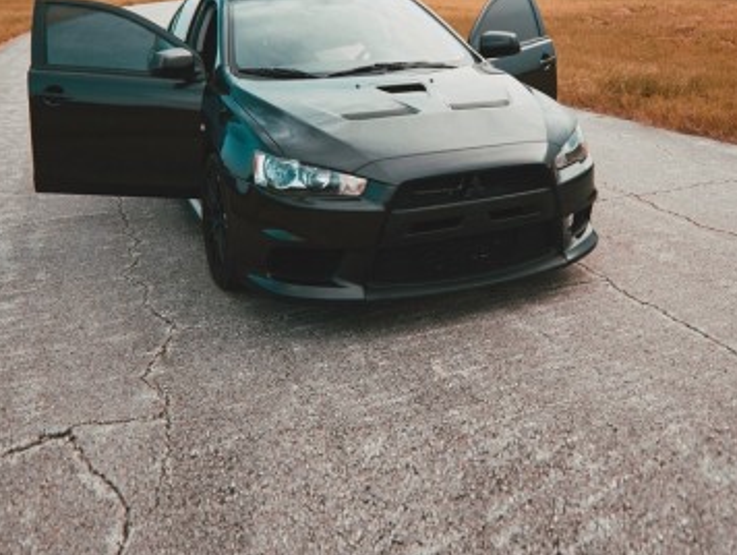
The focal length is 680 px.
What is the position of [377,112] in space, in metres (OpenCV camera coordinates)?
(0.04, -0.78, 3.07)

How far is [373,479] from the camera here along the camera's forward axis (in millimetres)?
2279

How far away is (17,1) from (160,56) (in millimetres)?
51172

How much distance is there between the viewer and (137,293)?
11.4ft

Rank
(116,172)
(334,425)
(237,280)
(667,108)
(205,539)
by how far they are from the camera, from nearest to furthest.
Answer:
1. (205,539)
2. (334,425)
3. (237,280)
4. (116,172)
5. (667,108)

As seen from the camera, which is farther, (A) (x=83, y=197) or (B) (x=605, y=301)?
(A) (x=83, y=197)

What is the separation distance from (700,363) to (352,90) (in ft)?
6.31

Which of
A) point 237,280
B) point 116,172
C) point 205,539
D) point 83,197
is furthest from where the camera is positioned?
point 83,197

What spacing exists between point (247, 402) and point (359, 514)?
2.20 feet

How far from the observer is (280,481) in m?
2.27

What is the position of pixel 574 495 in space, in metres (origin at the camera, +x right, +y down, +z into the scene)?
(0.59, 0.60, 2.21)

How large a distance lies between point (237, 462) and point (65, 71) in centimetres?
262

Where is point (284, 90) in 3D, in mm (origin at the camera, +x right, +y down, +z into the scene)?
(-432, -968, 3324)

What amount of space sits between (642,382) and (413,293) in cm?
91

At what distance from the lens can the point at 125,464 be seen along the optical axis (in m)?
2.33

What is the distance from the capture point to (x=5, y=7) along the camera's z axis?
3589 cm

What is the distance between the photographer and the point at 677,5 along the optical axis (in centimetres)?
2570

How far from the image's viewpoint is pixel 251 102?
3.23 meters

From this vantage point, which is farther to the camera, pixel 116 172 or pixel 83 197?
pixel 83 197

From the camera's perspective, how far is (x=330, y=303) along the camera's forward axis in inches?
114

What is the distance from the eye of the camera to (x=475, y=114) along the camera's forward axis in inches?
125

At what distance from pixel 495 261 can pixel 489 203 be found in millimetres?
324

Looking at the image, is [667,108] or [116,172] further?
[667,108]
